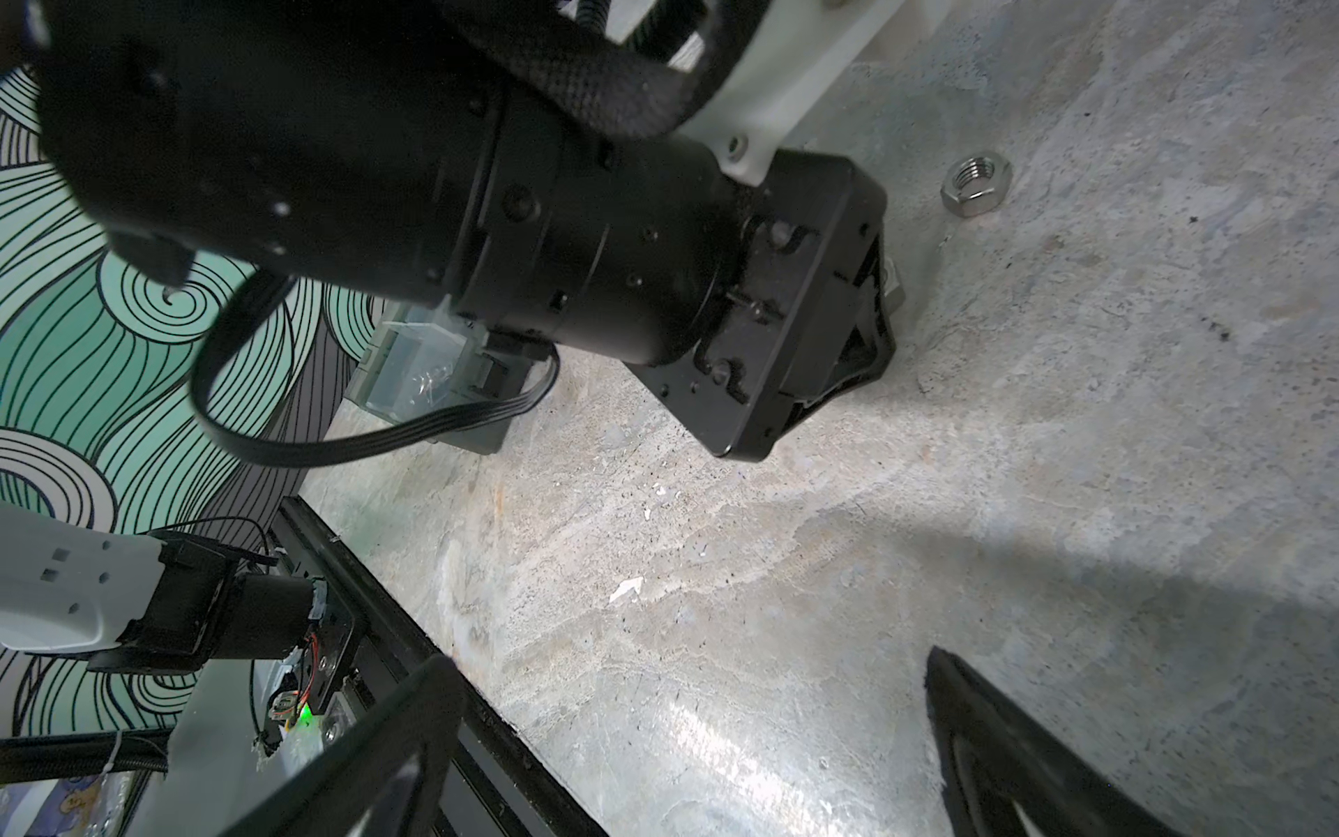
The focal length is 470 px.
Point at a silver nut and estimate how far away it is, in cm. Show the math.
Location: (973, 190)
Edge pixels: (967, 158), (987, 211)
Size in pixels = sqrt((987 - 967)**2 + (211 - 158)**2) = 57 px
Real size ~ 2.4 cm
Depth = focal length * real size / size in pixels = 470 * 2.4 / 57 = 19.8 cm
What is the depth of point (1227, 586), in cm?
11.6
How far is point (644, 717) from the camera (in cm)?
20.0
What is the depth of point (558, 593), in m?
0.257
